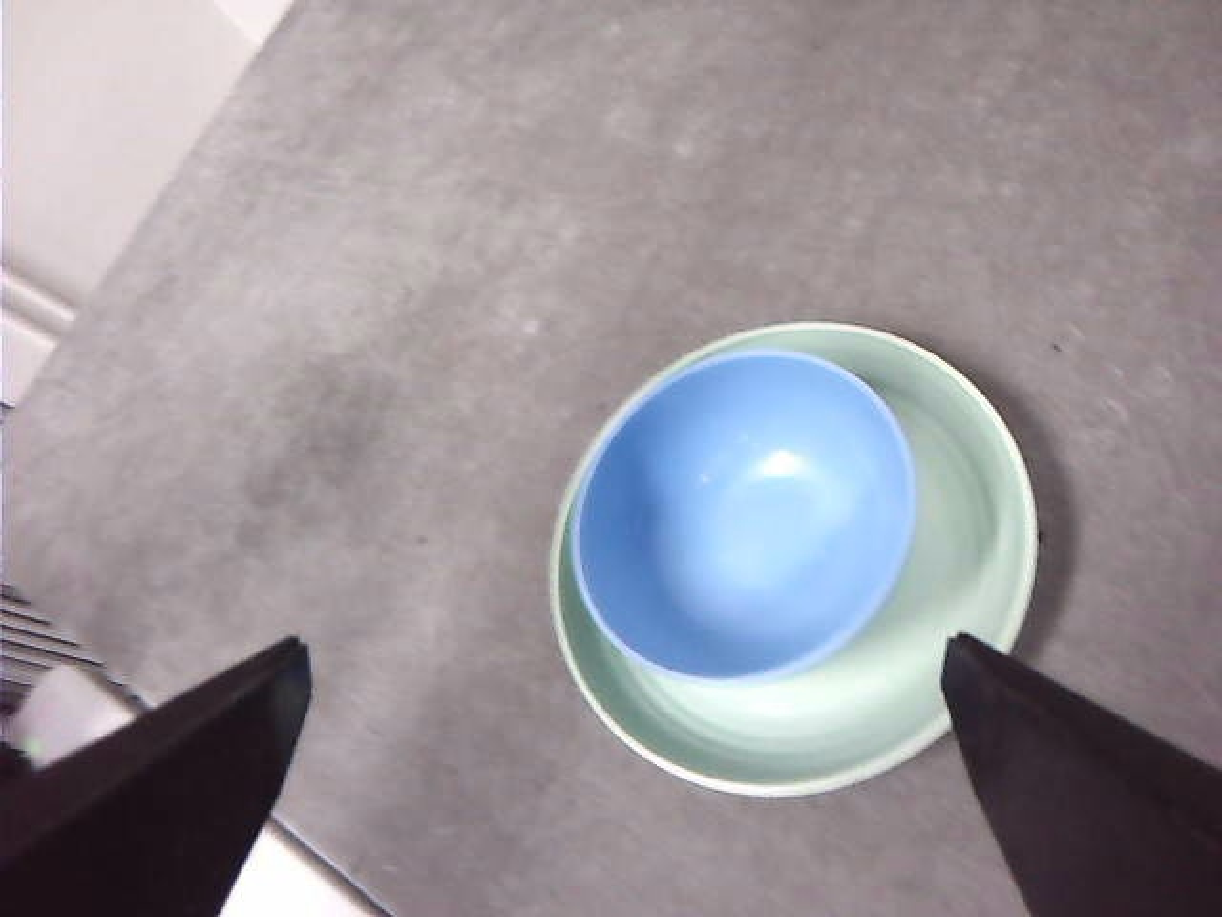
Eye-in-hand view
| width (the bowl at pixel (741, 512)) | 13.5 centimetres |
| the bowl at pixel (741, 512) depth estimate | 38.3 centimetres |
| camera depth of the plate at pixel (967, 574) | 33.4 centimetres |
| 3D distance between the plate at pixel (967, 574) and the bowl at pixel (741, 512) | 9.6 centimetres |
